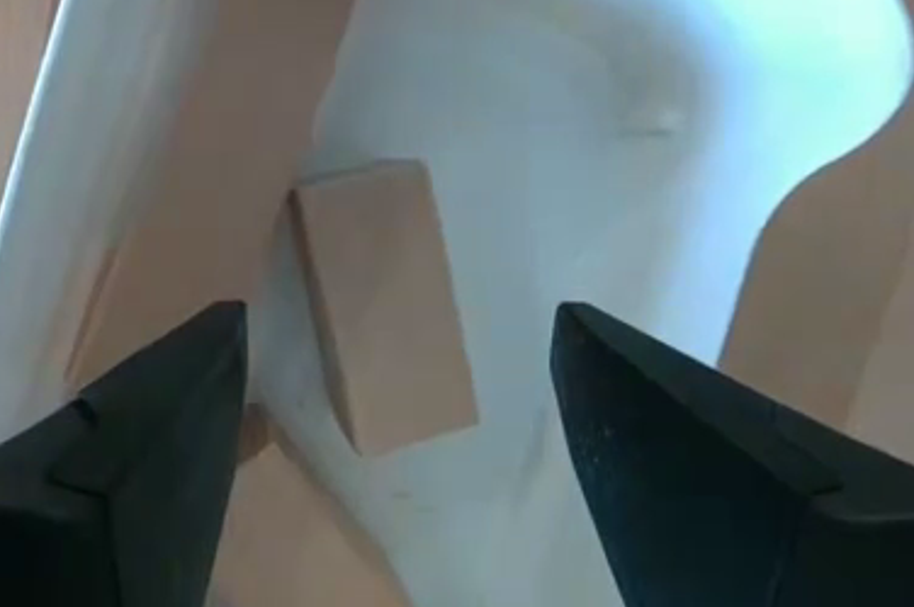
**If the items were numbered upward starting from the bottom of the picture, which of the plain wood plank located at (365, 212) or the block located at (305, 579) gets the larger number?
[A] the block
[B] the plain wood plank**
[B] the plain wood plank

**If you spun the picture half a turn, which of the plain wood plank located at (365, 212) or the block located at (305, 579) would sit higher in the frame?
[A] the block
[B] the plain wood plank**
[A] the block

